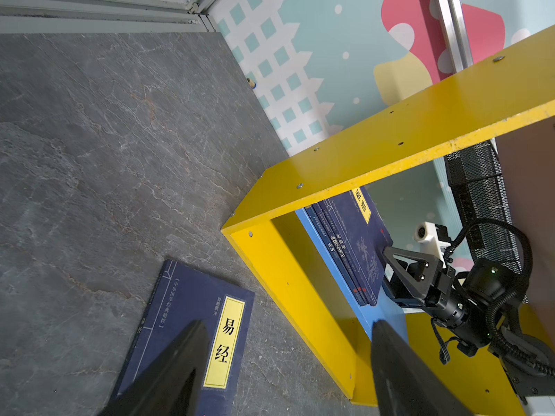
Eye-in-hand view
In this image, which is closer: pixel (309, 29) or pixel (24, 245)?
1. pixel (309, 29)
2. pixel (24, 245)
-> 2. pixel (24, 245)
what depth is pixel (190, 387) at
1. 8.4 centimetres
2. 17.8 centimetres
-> 1. 8.4 centimetres
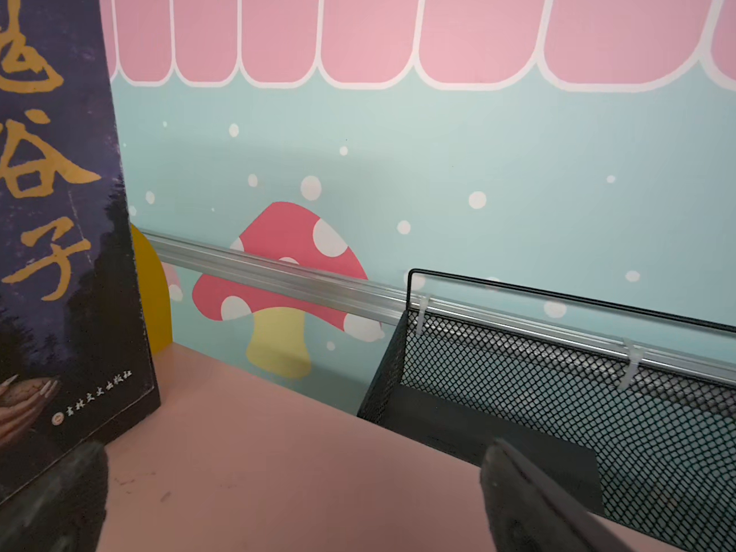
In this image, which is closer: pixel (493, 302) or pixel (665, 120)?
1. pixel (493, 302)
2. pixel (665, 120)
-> 2. pixel (665, 120)
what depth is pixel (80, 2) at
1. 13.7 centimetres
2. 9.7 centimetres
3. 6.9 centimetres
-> 1. 13.7 centimetres
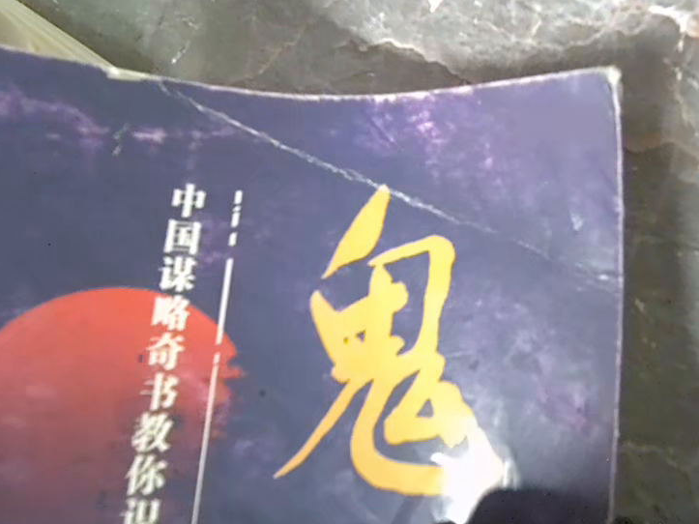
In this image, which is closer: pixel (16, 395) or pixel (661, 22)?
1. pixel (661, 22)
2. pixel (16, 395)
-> 1. pixel (661, 22)
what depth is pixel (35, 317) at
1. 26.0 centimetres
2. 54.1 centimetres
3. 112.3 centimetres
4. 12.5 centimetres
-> 4. 12.5 centimetres
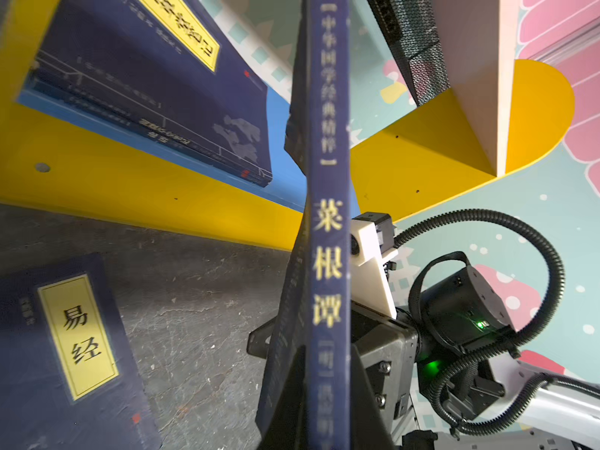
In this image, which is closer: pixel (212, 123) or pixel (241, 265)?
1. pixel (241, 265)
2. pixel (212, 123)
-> 2. pixel (212, 123)
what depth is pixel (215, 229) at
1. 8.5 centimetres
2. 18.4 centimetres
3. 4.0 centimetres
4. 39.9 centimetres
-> 4. 39.9 centimetres
